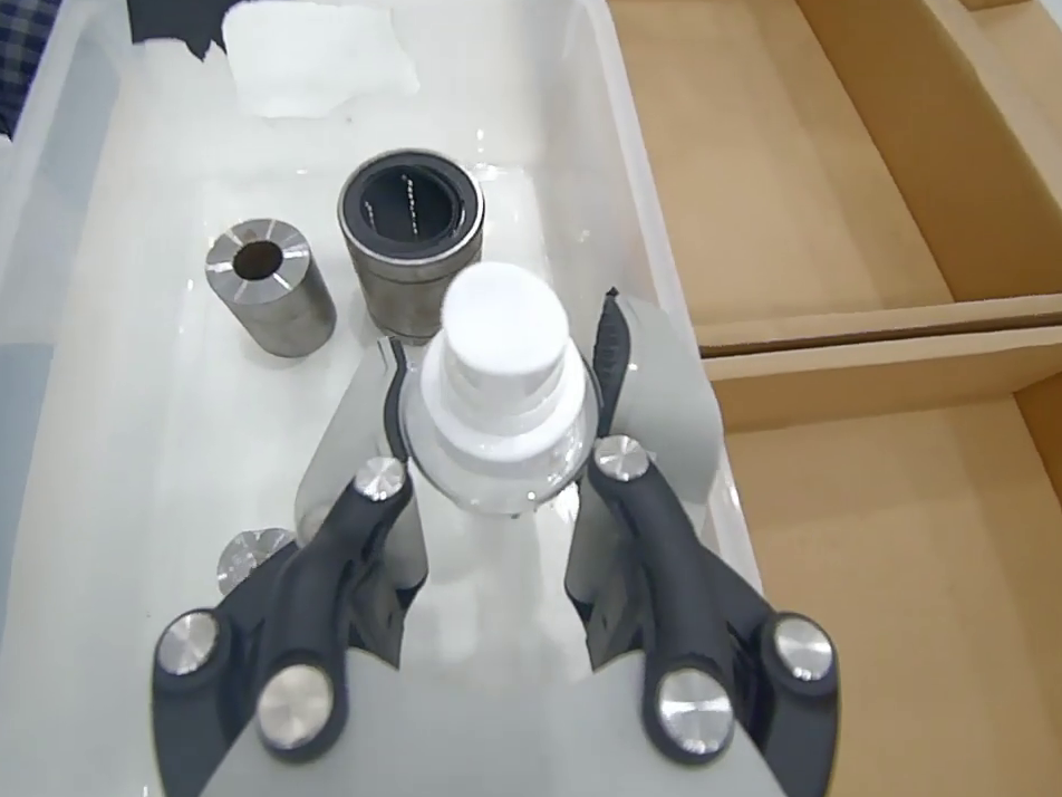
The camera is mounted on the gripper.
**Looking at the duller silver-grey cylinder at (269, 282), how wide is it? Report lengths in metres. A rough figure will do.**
0.04 metres

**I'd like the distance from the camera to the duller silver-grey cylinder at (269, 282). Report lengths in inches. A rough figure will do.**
8 inches

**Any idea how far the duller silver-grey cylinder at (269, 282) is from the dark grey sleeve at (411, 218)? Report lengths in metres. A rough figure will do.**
0.06 metres

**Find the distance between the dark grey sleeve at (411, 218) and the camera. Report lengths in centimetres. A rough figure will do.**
22 centimetres

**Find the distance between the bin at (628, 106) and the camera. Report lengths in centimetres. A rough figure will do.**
18 centimetres

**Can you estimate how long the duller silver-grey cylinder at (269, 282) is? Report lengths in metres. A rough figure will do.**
0.06 metres

